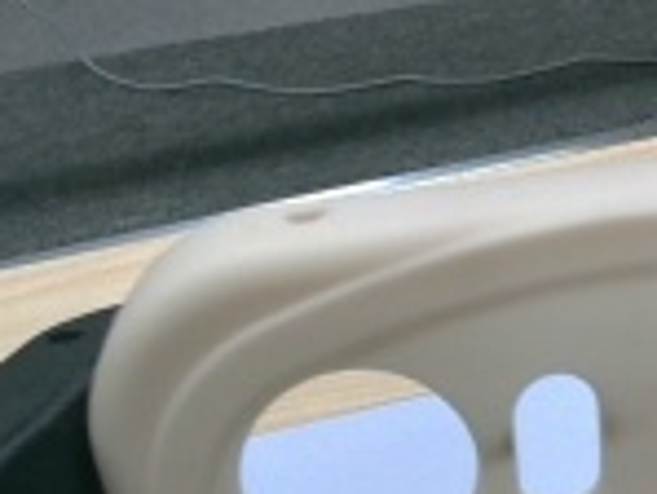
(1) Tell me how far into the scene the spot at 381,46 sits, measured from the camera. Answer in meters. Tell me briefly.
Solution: The spot at 381,46 sits about 1.48 metres away.
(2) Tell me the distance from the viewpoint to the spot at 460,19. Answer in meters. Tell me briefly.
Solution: Close to 1.50 metres.
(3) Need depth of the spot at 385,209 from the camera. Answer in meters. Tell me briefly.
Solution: Maybe 0.07 metres.
